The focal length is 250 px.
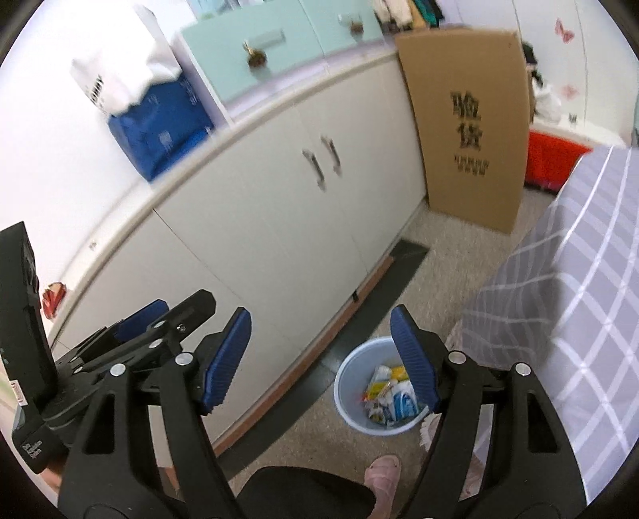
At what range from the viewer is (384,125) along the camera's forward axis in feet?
2.413

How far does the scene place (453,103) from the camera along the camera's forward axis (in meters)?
0.654

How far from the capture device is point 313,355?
2.816 ft

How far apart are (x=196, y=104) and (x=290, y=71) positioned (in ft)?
0.888

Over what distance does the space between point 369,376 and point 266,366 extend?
324 mm

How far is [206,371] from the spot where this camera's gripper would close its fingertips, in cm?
7.3

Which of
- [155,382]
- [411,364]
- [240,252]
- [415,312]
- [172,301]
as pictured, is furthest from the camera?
[415,312]

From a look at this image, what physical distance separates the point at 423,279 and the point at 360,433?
624 mm

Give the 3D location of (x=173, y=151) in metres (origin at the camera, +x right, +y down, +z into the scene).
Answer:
(-0.356, -0.229, 0.488)

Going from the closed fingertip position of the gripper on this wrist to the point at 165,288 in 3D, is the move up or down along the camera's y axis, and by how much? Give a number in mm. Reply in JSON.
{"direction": "down", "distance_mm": 51}

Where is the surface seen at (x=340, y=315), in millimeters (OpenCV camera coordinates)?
(72, 264, 906)

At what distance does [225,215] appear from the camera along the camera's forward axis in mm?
478

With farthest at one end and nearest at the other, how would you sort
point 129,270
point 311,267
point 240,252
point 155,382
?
point 311,267 > point 240,252 > point 129,270 > point 155,382

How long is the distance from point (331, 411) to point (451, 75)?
1.187 metres

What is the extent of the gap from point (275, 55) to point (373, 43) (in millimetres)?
451

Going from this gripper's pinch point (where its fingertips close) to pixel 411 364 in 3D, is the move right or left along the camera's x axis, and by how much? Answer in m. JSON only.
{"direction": "right", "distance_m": 0.035}

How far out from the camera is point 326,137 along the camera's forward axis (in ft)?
1.937

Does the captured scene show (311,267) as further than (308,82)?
Yes

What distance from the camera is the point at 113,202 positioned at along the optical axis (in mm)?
644

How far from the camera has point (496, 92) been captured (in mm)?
509

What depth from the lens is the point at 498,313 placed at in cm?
23.5

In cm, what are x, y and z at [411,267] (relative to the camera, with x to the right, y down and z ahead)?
(37.2, 8.7, 97.1)

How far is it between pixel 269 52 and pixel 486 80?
64.8cm

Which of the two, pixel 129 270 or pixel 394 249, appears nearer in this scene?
pixel 129 270

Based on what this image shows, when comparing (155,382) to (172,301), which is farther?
(172,301)

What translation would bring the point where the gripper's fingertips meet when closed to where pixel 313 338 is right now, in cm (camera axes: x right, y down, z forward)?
(-2.9, 29.2, 70.8)

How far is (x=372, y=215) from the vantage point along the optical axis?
841 mm
